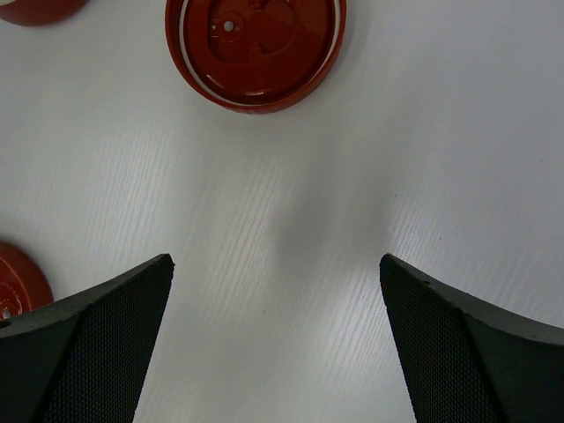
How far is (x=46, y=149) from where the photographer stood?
267 mm

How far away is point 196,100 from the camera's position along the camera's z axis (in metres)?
0.243

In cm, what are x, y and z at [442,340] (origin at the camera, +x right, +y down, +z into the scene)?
(4.4, 3.4, 9.3)

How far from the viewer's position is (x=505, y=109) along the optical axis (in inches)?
8.31

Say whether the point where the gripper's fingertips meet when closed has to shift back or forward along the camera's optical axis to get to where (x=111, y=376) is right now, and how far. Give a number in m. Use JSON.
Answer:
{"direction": "back", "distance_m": 0.052}

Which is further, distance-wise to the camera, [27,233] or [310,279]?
[27,233]

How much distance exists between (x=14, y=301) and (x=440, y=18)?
1.196ft

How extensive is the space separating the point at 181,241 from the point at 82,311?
17.1cm

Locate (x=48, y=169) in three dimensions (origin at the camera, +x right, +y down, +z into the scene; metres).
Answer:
(-0.183, -0.035, 0.268)

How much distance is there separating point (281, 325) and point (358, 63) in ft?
0.608

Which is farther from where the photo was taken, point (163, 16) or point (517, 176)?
point (163, 16)

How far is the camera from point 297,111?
0.232 metres

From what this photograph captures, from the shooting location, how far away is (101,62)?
253mm

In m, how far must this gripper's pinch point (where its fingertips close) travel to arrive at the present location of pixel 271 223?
0.093

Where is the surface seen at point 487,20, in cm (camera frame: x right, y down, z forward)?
(12.6, -11.9, 20.9)

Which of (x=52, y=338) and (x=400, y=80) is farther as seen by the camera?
(x=400, y=80)

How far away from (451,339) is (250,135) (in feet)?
0.610

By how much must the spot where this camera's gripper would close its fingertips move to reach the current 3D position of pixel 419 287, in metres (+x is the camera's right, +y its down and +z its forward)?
(0.047, 0.003, -0.041)

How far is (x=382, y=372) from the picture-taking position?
23.7 cm

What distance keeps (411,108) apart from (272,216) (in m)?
0.115

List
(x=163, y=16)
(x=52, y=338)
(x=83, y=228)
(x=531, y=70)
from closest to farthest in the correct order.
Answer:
(x=52, y=338)
(x=531, y=70)
(x=163, y=16)
(x=83, y=228)

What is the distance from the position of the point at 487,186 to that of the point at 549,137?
4.5 centimetres

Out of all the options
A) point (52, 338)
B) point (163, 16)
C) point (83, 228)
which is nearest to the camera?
point (52, 338)

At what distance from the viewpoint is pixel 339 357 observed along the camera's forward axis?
0.790 feet

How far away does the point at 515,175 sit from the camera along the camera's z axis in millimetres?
213

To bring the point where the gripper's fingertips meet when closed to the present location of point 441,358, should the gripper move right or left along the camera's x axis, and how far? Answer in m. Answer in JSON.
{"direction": "right", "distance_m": 0.047}

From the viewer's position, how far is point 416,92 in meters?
0.219
